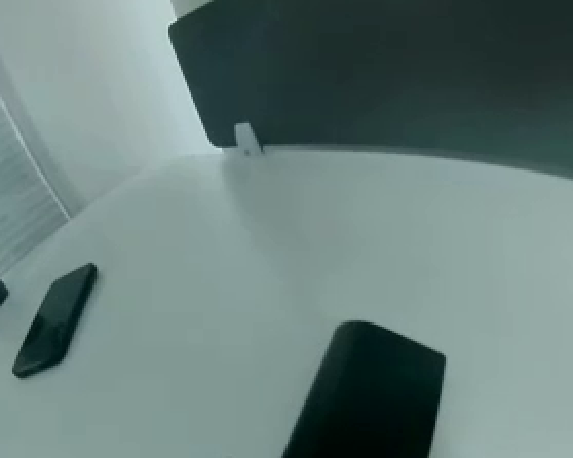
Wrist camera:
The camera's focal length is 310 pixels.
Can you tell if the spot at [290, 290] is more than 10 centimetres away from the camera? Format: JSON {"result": true}
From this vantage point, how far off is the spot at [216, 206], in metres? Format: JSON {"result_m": 0.433}
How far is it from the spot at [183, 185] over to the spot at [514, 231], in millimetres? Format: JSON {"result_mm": 508}
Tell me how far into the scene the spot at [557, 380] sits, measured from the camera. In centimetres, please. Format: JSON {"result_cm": 11.9}
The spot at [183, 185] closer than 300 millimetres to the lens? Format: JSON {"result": false}
